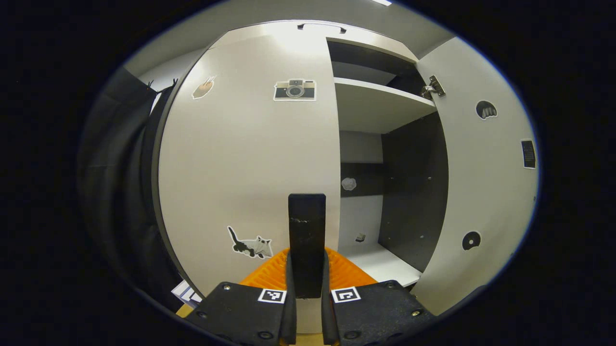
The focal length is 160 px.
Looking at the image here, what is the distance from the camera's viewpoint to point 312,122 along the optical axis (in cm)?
16.5

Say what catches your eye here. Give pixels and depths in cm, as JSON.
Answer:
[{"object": "white shelf", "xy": [380, 104], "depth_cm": 25.5}]

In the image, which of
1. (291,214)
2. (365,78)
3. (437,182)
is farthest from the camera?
(365,78)

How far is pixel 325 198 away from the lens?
0.127 m

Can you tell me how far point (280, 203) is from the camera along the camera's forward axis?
0.161m

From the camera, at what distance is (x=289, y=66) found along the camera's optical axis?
16.4 centimetres

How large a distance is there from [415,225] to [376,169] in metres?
0.254

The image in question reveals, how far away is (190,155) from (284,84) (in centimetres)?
15.6

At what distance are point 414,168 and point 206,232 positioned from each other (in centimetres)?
46.4

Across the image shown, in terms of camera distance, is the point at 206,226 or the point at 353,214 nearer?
the point at 206,226

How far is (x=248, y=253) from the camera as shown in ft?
0.517

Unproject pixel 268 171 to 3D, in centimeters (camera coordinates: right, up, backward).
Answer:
(-4.0, 0.4, -16.0)

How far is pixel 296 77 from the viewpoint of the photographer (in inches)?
6.49

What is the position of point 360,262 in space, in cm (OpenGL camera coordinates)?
(16.7, -30.7, -38.5)

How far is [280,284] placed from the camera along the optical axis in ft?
0.248

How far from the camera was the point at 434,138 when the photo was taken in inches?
9.78

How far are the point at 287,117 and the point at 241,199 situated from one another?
4.56 inches

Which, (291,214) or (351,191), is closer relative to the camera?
(291,214)
